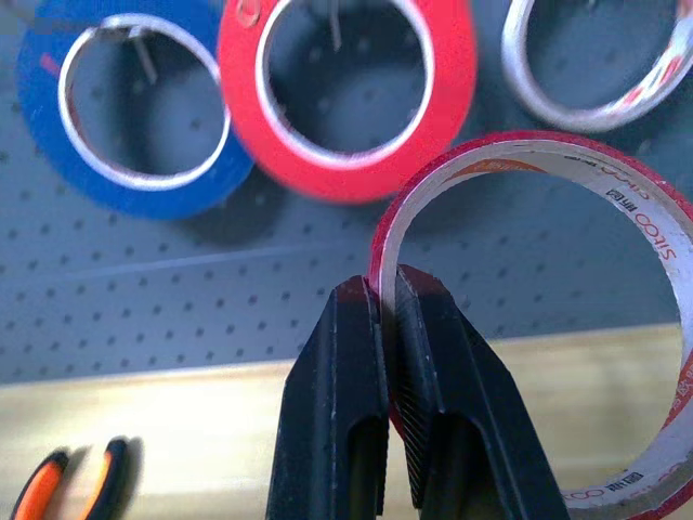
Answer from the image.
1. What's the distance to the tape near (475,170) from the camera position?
100 mm.
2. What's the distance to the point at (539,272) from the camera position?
296 mm.
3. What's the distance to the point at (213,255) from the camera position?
282 mm.
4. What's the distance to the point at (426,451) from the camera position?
63 mm.
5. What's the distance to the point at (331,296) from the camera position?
82 mm.
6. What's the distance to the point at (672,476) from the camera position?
87 mm.
